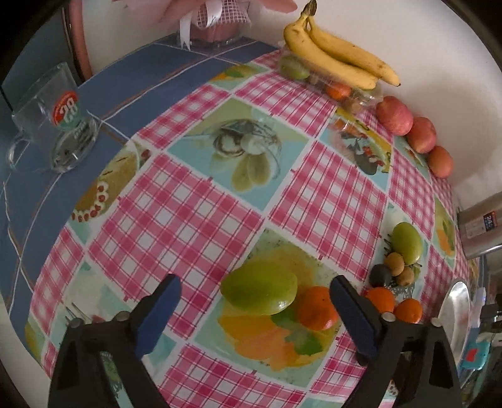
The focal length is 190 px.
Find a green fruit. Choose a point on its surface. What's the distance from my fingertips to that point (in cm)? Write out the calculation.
Where the fingertips would meet: at (254, 271), depth ≈ 13.1 cm
Green fruit: at (260, 288), depth ≈ 12.0 cm
Ahead = object depth - fingertip depth = 12.0 - 13.1 = -1.1 cm
Right of the fingertips ≈ 0.4 cm
Down from the fingertips ≈ 0.9 cm
Straight-line distance = √(ahead² + right² + down²) = √((-1.1)² + 0.4² + 0.9²) = 1.5 cm
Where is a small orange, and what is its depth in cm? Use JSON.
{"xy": [380, 296], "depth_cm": 13.8}
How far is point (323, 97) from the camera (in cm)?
25.3
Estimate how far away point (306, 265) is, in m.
0.16
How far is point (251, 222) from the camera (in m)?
0.17
